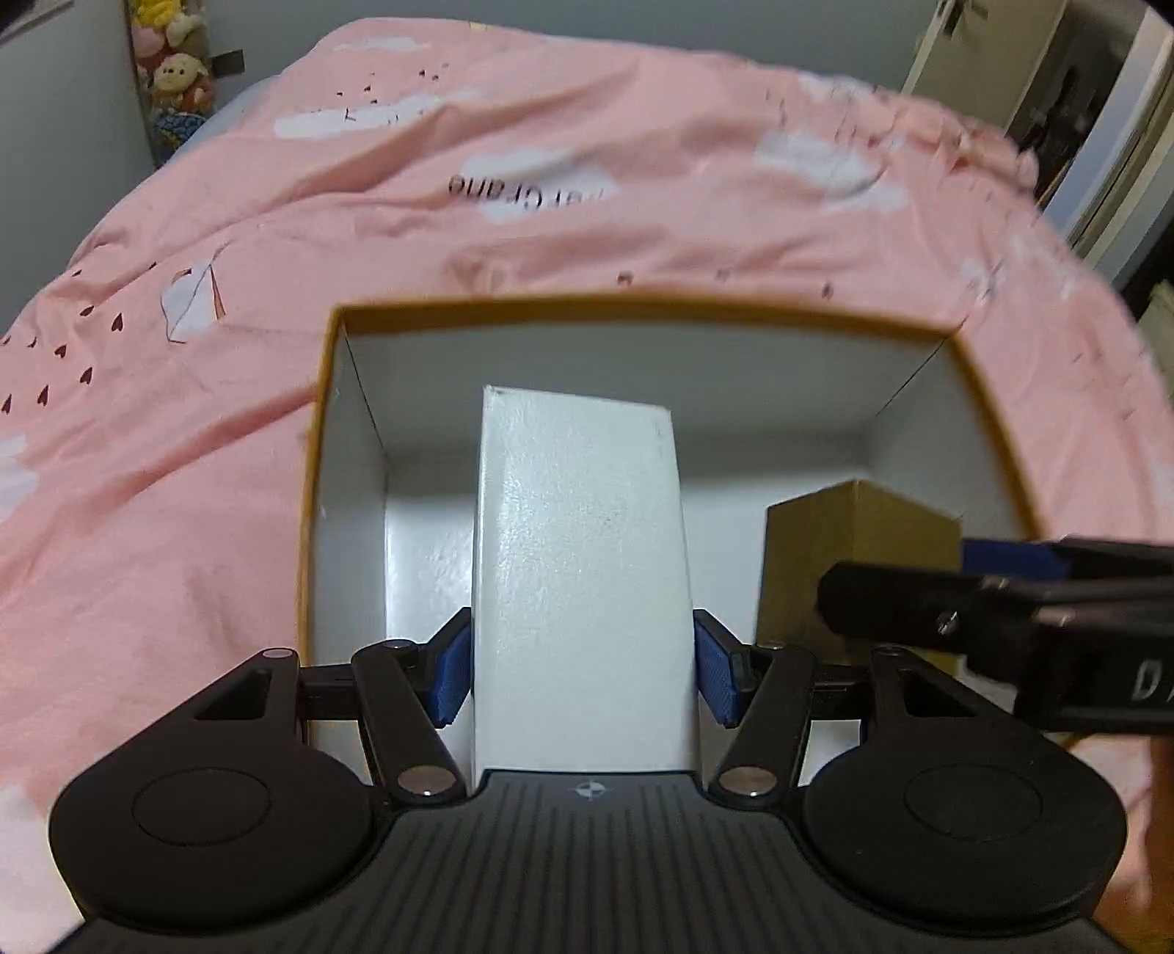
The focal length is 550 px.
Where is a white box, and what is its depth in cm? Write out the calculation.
Location: (580, 571)
Endpoints: (472, 585), (688, 584)
Apparent span = √((688 − 472)² + (585 − 584)²) = 216 px
Actual span ≈ 4.9 cm
Distance = focal length × actual span ÷ apparent span = 550 × 4.9 ÷ 216 = 12.5 cm
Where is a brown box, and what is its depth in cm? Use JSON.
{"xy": [862, 521], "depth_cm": 13.2}
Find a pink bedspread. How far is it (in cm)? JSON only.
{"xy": [422, 157], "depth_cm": 39.7}
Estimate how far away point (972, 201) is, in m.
0.667
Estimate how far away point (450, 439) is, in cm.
26.5
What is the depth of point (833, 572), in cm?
12.1
